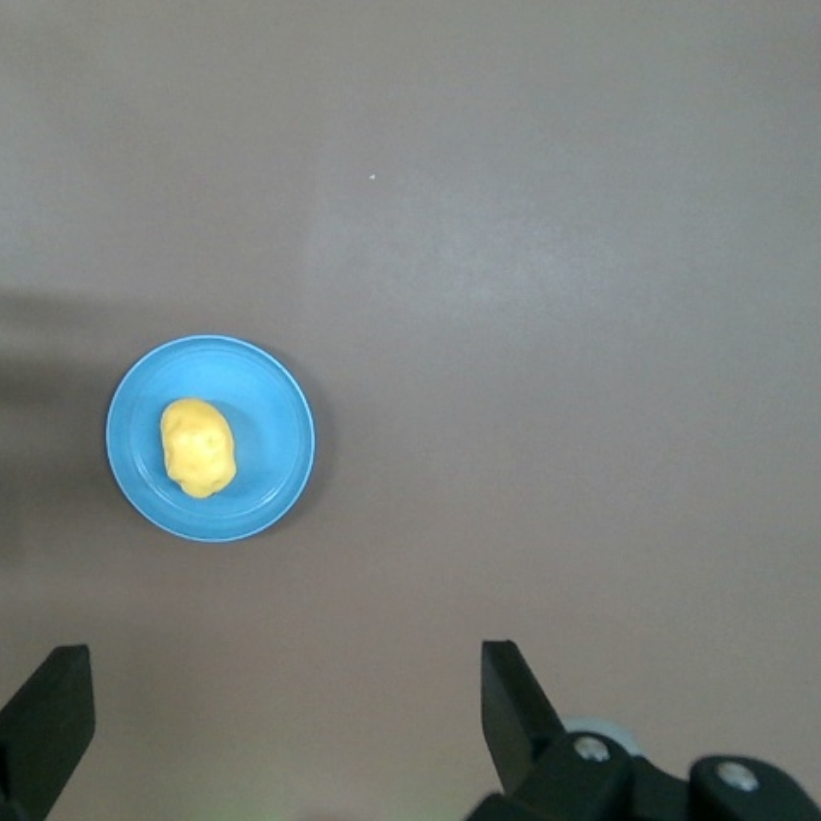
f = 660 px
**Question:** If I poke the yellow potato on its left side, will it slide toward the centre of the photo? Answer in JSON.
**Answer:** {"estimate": "yes"}

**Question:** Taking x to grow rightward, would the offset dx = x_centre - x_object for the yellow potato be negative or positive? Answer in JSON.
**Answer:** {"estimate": "positive"}

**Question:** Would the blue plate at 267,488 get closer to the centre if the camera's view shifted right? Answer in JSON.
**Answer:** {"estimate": "no"}

